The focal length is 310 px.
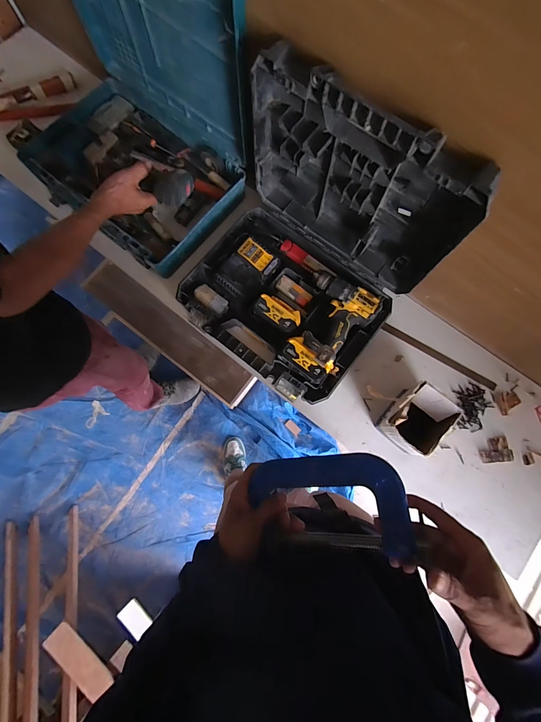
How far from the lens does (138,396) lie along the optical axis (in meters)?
1.108

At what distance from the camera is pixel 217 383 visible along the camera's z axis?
3.425 ft

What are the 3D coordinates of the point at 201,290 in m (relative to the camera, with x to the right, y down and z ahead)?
(-0.167, -0.171, 0.755)

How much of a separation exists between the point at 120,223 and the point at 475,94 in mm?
735

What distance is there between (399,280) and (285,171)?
36.4 cm

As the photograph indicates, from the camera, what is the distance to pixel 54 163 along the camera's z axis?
79.7 centimetres

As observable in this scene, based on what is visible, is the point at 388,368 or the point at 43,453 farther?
the point at 43,453

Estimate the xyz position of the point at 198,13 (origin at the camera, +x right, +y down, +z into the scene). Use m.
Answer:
(-0.128, -0.619, 0.552)

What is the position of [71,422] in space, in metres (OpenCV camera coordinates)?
(-0.953, 0.297, 1.487)

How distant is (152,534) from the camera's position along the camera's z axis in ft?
4.586

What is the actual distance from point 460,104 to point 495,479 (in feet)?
2.390

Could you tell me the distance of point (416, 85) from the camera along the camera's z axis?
1.434 feet

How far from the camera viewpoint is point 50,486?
1415mm

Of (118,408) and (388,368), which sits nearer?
(388,368)

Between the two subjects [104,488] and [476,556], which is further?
[104,488]

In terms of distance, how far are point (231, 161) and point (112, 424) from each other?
125.0 centimetres

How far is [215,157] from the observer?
2.624 ft

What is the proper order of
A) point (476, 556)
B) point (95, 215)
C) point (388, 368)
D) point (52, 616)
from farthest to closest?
point (52, 616)
point (388, 368)
point (95, 215)
point (476, 556)

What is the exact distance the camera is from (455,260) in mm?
626

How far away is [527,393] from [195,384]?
1.223 metres

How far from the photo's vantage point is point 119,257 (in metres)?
0.821

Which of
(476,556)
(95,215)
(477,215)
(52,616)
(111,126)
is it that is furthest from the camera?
(52,616)

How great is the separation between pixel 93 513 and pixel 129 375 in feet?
2.902
